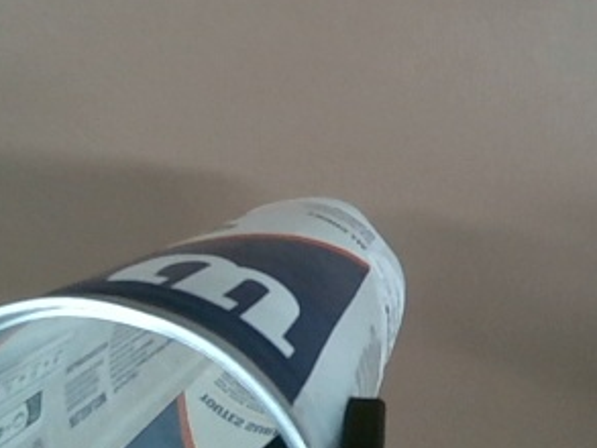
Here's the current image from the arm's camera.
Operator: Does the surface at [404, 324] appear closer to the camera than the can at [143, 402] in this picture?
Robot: No.
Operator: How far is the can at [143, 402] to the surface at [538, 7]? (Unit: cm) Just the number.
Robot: 31.4
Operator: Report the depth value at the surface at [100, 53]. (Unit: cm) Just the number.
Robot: 42.3
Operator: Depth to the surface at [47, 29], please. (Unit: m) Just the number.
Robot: 0.419
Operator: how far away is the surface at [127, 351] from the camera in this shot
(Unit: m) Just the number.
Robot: 0.219
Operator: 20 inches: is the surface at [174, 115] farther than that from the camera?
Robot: No.
